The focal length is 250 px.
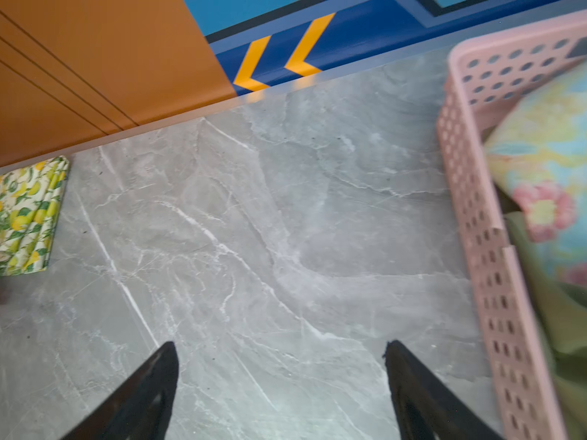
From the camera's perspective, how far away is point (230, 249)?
299 millimetres

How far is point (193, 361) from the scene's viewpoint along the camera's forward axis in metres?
0.273

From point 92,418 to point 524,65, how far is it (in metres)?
0.340

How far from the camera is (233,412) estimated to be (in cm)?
24.9

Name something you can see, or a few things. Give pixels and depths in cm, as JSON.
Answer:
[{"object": "pastel floral skirt", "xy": [566, 152], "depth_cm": 19.3}, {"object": "basket", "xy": [471, 213], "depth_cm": 20.9}]

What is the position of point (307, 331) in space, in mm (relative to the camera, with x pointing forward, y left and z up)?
(253, -14, -105)

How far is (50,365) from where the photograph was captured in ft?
1.042

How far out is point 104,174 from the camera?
1.293 ft

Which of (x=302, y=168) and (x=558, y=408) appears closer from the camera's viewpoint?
(x=558, y=408)

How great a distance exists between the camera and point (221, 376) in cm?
26.1

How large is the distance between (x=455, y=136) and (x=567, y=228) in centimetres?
10.3

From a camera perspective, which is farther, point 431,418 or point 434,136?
point 434,136

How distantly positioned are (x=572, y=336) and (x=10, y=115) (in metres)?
0.718

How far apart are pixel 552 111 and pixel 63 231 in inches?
23.94

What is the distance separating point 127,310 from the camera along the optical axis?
31.1cm

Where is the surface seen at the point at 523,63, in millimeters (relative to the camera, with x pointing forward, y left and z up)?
(216, -195, 125)

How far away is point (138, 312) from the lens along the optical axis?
30.6 cm

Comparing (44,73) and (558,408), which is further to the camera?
(44,73)
